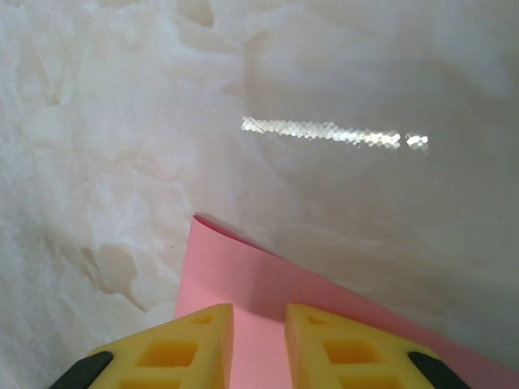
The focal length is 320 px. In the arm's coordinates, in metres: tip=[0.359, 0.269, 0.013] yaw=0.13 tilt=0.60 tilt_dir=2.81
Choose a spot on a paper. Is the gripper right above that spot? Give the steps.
Paper: at (225, 271)
Where the gripper would land: (266, 314)
Gap right in the picture ≈ -0.015 m
Gap up in the picture ≈ 0.011 m
Picture right, in the arm's axes = (cos(yaw), sin(yaw)) = (cos(0.13), sin(0.13)) = (0.992, 0.130)
Picture up, in the arm's axes = (-sin(yaw), cos(yaw)) = (-0.130, 0.992)
Move = gap right · picture right + gap up · picture up = -0.015 · (0.992, 0.130) + 0.011 · (-0.130, 0.992) = (-0.016, 0.009) m
New position = tip + move = (0.359, 0.269) + (-0.016, 0.009) = (0.343, 0.278) m
Length of the move = √((-0.016)² + 0.009²) = 0.018 m
Lined up (within 0.02 m)? 0.018 < 0.02, so yes
